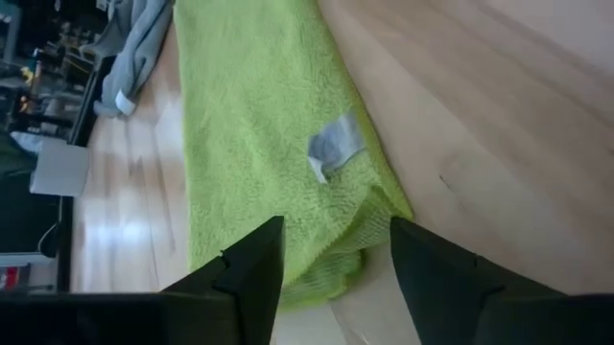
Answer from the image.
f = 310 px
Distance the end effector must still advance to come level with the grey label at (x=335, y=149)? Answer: 0.046 m or so.
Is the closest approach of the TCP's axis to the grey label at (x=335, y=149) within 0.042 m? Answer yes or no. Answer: yes
